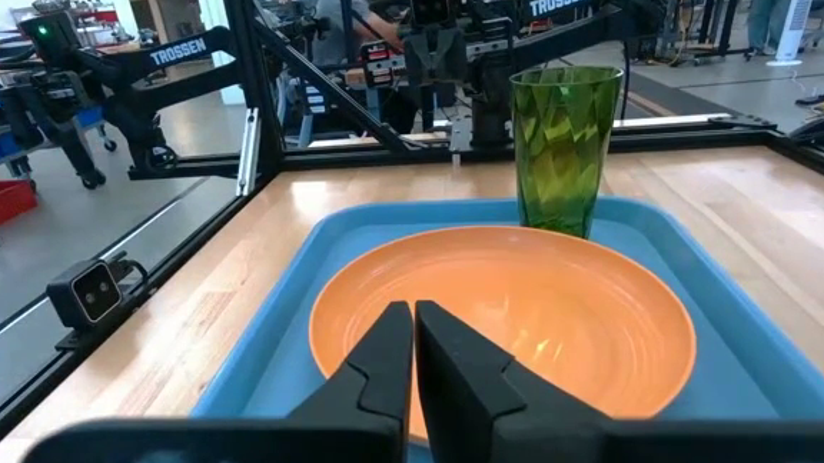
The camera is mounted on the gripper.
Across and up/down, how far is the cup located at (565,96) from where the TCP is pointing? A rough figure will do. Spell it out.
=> one hundred forty-six millimetres to the right, then forty-four millimetres up
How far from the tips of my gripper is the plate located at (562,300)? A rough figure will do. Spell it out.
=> two hundred eighty-four millimetres
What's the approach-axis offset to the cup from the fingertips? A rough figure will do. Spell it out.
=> two hundred ninety-five millimetres
